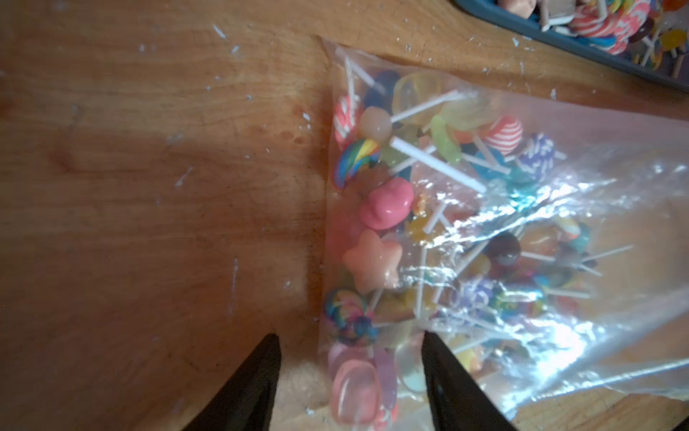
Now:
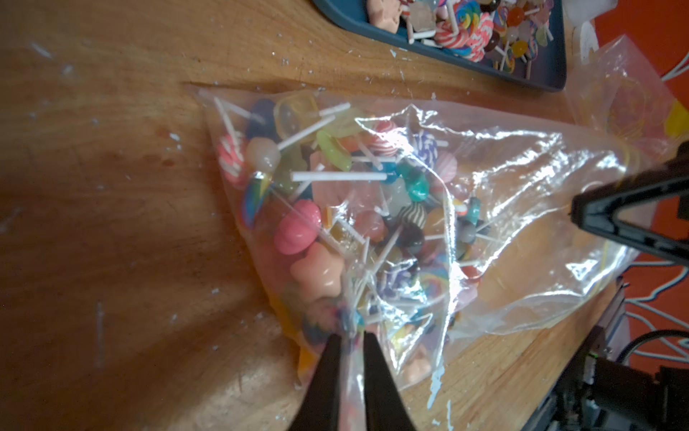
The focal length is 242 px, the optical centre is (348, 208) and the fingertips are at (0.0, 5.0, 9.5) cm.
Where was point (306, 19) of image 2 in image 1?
[433, 4]
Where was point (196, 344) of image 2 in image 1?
[301, 312]
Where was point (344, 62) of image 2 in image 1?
[463, 50]
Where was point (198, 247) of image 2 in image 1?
[313, 223]
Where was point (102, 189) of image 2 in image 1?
[248, 159]
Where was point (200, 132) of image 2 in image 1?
[326, 114]
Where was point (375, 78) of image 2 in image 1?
[492, 69]
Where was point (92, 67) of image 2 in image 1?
[252, 47]
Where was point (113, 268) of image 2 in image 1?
[248, 230]
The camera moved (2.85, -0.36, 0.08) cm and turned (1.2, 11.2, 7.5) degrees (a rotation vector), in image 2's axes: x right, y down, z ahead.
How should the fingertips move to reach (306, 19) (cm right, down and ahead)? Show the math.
Same point in image 1: (433, 4)
Lens distortion: small
With the camera's turn undone = (433, 4) rotated by (-1.2, -11.2, -7.5) degrees = (357, 14)
Shift in x = 357 - 306 = 51 px
Pixels from centre = 357 - 348 = 9 px
Depth = (focal length × move right - pixels from centre × move ahead) / shift = (242 × 2.85 - 9 × 0.08) / 51 = (689.7 - 0.72) / 51 = 688.98 / 51 = 13.5 cm
Right of the camera ≈ -2.3 cm
Down from the camera ≈ -9.9 cm
Offset = (right, down, depth) - fingertips = (-2.3, -9.9, 13.5) - (0.0, 5.0, 9.5) = (-2.3, -14.9, 4.0) cm
Would the fingertips close on that exact spot? no
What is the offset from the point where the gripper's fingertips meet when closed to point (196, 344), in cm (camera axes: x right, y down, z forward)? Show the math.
Same point in image 1: (301, 312)
Lens distortion: small
With the camera's turn undone = (301, 312) rotated by (-1.2, -11.2, -7.5) degrees = (264, 333)
Shift in x = 264 - 196 = 68 px
Pixels from centre = 264 - 348 = -84 px
Depth = (focal length × move right - pixels from centre × move ahead) / shift = (242 × 2.85 - (-84) × 0.08) / 68 = (689.7 - (-6.72)) / 68 = 696.42 / 68 = 10.2 cm
Right of the camera ≈ -6.4 cm
Down from the camera ≈ 5.4 cm
Offset = (right, down, depth) - fingertips = (-6.4, 5.4, 10.2) - (0.0, 5.0, 9.5) = (-6.4, 0.4, 0.7) cm
Would the fingertips close on that exact spot? no
